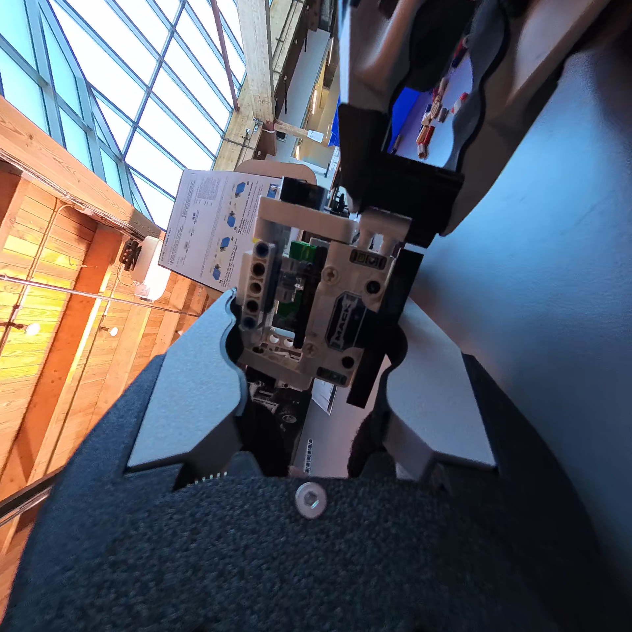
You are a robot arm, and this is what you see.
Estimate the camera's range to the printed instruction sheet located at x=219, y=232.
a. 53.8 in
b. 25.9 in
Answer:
b
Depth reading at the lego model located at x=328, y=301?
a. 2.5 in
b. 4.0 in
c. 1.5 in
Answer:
b
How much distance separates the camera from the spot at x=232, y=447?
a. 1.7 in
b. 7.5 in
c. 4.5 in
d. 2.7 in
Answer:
d
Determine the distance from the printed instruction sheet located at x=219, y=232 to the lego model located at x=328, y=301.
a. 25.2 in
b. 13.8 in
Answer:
a
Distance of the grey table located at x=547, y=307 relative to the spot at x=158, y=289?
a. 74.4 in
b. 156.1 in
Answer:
b
